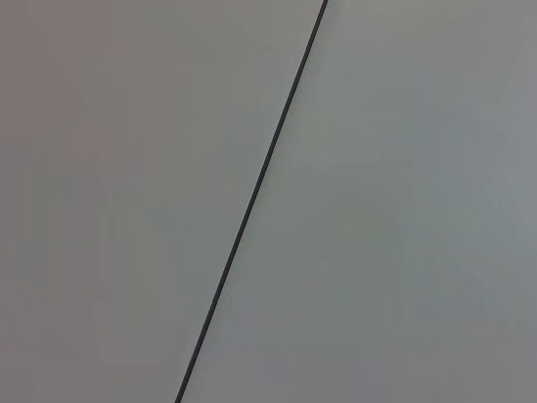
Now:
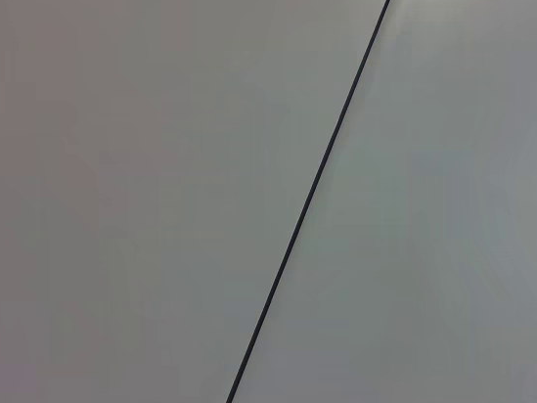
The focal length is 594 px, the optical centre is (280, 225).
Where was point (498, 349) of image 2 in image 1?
[468, 274]
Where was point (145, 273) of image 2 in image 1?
[112, 213]
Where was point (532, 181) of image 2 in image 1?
[503, 107]
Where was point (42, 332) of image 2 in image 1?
[10, 274]
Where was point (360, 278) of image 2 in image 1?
[330, 211]
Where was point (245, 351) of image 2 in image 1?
[216, 286]
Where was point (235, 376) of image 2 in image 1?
[207, 310]
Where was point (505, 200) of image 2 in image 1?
[475, 127]
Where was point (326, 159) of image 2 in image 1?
[293, 94]
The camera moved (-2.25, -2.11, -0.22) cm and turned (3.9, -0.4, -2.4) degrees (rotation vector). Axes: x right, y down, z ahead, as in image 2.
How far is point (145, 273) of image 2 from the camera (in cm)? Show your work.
In image 1: (112, 213)
Lens distortion: small
With the camera's turn undone = (112, 213) rotated by (-3.9, 0.4, 2.4) degrees = (116, 246)
Parallax in x = 116 − 145 = -29 px
Pixels from centre = 116 − 280 = -164 px
Depth = (focal length × move right − pixels from centre × move ahead) ÷ parallax = (594 × (-2.25) − (-164) × (-0.22)) ÷ (-29) = (-1336.5 − 36.08) ÷ (-29) = -1372.58 ÷ (-29) = 47.3 cm
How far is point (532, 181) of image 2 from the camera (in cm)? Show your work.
In image 1: (503, 107)
Lens distortion: small
With the camera's turn undone = (503, 107) rotated by (-3.9, 0.4, 2.4) degrees = (509, 158)
Parallax in x = 509 − 532 = -23 px
Pixels from centre = 509 − 280 = 229 px
Depth = (focal length × move right − pixels from centre × move ahead) ÷ parallax = (594 × (-2.25) − 229 × (-0.22)) ÷ (-23) = (-1336.5 − (-50.38)) ÷ (-23) = -1286.12 ÷ (-23) = 55.9 cm
